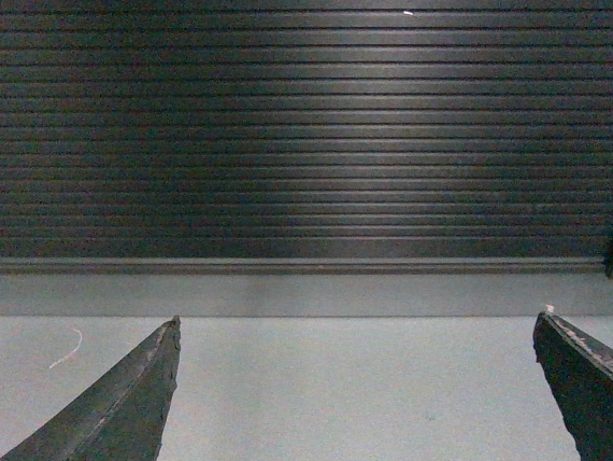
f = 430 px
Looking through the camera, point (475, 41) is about 60.8 centimeters away.
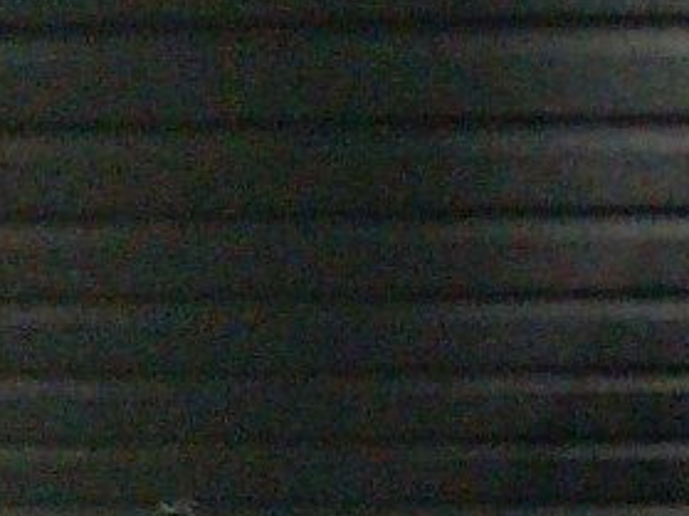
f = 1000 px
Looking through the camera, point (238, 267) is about 25.1 centimeters away.
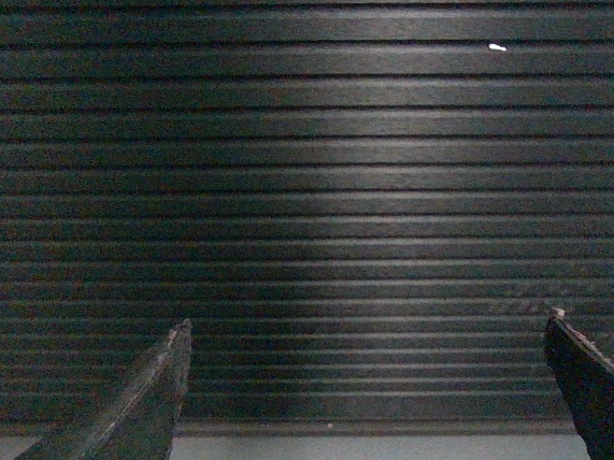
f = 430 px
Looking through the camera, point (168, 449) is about 8.9 centimeters away.
